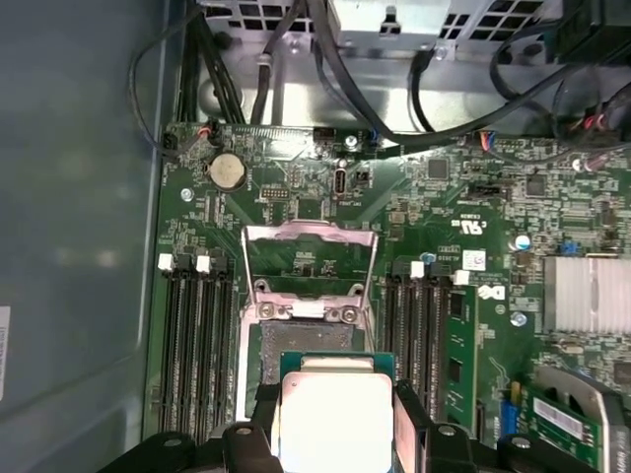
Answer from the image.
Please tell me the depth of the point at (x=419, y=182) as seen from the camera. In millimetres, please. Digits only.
230
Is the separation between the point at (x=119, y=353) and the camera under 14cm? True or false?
false
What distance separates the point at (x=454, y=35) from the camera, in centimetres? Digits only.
23.8
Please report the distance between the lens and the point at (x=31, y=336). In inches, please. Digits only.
5.2
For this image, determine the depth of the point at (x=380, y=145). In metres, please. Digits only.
0.231
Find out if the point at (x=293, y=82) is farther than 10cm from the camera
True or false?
true
